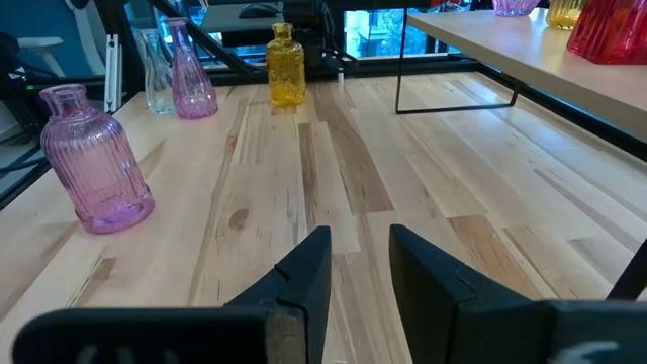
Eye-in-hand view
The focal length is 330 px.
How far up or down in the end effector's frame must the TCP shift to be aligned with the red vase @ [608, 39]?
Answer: Up: 6.9 cm
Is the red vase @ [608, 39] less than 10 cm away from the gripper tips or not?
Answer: No
